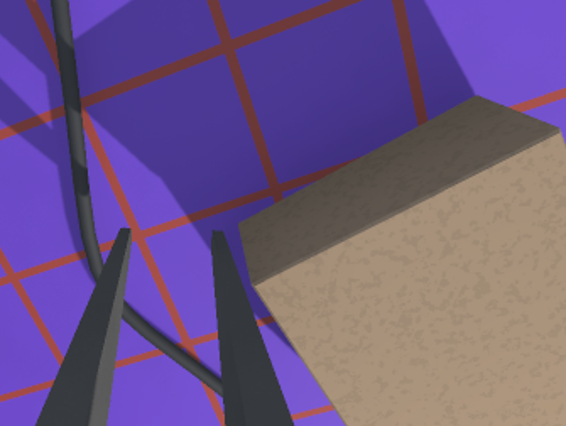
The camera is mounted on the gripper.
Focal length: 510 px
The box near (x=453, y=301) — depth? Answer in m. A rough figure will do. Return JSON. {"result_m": 0.17}
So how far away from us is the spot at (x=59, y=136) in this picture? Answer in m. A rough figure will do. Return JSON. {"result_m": 0.17}
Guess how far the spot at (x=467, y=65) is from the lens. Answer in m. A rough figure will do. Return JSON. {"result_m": 0.19}
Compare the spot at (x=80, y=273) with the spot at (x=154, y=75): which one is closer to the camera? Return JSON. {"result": "spot at (x=154, y=75)"}
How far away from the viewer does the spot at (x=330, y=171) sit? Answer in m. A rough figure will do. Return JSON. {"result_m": 0.19}
